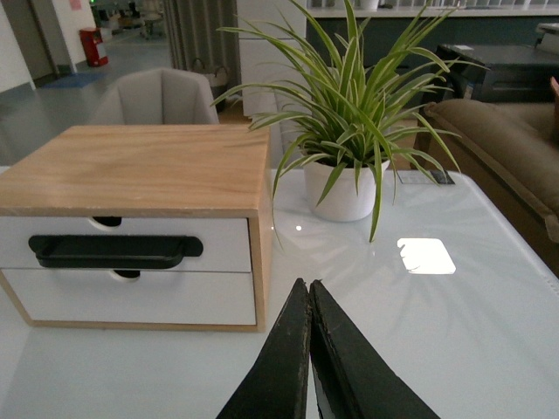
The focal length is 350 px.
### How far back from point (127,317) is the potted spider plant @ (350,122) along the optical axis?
~13.8 cm.

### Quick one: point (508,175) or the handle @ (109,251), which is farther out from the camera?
Point (508,175).

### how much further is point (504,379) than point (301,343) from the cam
~36.3 cm.

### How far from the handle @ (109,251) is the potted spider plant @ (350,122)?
~43.9 cm.

